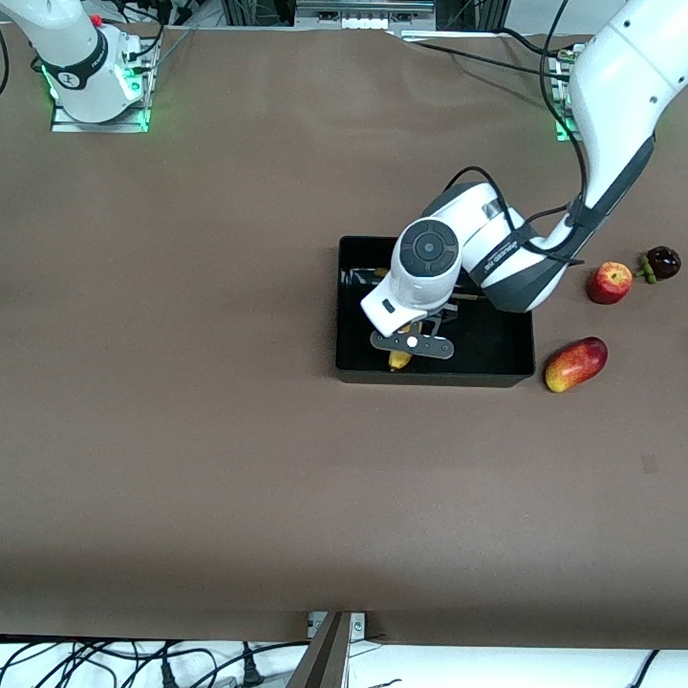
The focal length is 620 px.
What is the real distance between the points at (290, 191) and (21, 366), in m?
0.584
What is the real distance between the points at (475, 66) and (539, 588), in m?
1.025
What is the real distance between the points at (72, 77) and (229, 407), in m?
0.682
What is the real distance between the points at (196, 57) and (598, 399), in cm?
105.9
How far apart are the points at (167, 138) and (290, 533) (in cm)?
81.2
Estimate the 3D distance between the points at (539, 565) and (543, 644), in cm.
11.5
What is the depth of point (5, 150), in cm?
124.3
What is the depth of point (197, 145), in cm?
125.0
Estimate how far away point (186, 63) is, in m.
1.312
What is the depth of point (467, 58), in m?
1.315
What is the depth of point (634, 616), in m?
0.971
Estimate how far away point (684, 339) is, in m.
1.117
